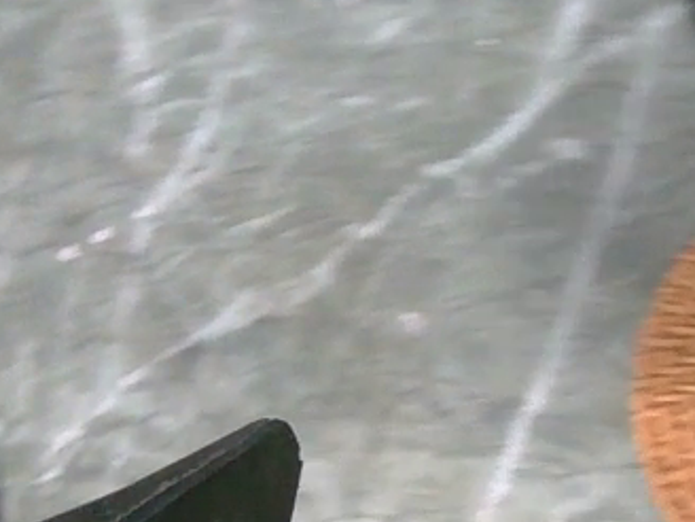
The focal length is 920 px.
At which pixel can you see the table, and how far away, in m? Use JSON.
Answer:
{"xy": [363, 245], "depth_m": 0.222}

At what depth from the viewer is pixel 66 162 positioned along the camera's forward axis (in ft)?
0.840

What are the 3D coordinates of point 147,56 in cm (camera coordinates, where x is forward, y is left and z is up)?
(24.4, 4.6, 4.9)

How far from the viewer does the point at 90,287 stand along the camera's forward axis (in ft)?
0.839

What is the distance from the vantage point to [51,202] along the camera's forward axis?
0.849 feet

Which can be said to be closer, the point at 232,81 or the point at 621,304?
the point at 621,304

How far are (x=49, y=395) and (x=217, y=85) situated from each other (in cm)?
9.4

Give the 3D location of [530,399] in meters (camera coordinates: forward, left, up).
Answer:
(0.206, -0.042, -0.032)

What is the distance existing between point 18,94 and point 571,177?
14.4 centimetres

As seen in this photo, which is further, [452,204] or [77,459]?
[77,459]

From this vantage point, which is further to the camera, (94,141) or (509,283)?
(94,141)

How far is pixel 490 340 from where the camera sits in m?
0.210

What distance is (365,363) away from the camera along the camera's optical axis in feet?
0.734

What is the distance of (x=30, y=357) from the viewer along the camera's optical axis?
0.265 m

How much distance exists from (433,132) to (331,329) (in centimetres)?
5.3

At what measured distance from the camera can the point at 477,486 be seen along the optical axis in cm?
21.3

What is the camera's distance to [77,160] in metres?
0.255

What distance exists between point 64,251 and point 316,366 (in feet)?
0.243
